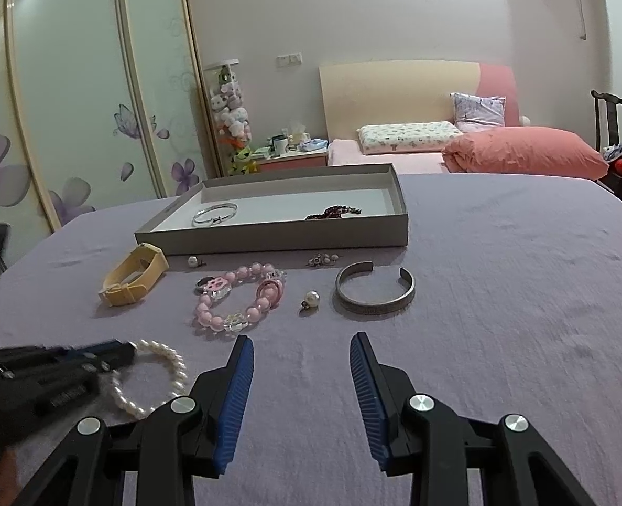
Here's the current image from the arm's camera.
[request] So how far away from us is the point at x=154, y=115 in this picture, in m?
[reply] Roughly 1.539 m
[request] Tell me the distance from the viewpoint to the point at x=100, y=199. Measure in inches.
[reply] Roughly 46.1 in
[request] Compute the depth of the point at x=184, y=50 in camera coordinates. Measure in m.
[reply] Roughly 1.825 m
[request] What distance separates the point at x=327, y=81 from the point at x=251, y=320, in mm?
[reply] Roughly 2148 mm
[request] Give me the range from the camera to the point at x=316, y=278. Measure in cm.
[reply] Roughly 28.9 cm
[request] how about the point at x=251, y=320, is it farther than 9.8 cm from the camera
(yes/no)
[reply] Yes
